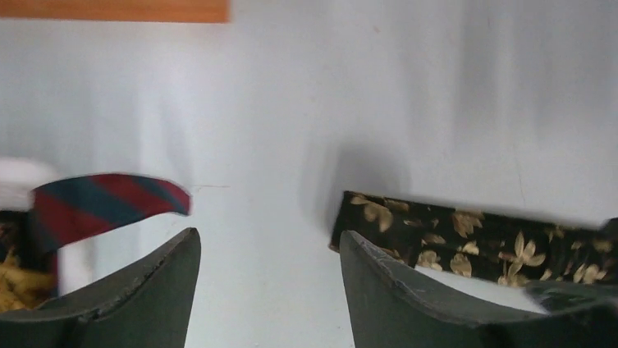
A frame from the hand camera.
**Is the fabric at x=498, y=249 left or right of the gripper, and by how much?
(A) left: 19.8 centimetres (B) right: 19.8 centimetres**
(B) right: 19.8 centimetres

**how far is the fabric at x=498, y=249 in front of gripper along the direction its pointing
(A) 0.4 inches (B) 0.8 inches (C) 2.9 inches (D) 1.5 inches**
(C) 2.9 inches

